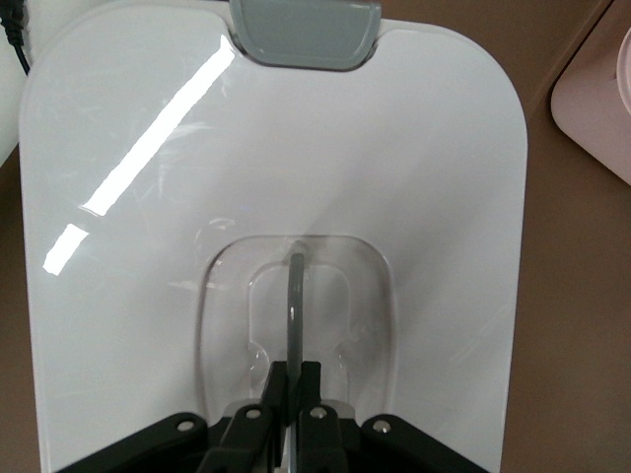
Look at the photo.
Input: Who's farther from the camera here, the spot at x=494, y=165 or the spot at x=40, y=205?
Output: the spot at x=494, y=165
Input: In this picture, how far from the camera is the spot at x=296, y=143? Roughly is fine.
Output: approx. 170 millimetres
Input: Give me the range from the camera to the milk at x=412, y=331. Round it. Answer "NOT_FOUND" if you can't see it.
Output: NOT_FOUND
